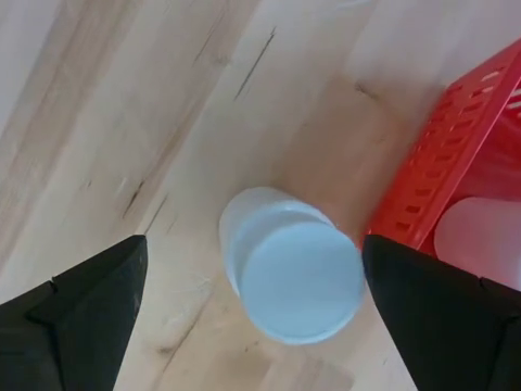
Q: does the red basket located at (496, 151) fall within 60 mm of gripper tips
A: nope
